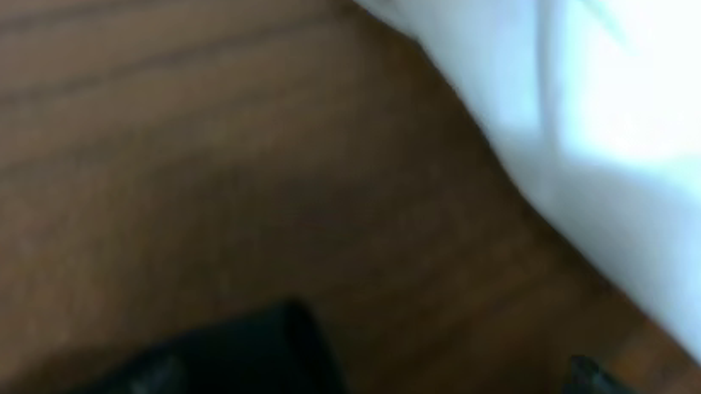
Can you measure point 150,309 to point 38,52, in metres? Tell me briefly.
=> About 0.063 meters.
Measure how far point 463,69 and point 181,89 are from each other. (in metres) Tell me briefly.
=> Around 0.058 meters.
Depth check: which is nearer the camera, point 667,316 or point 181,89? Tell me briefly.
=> Point 667,316 sits closer.
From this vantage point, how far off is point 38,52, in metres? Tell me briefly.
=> Somewhere near 0.122 meters.
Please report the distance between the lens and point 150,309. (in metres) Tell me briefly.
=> I'd estimate 0.106 meters.
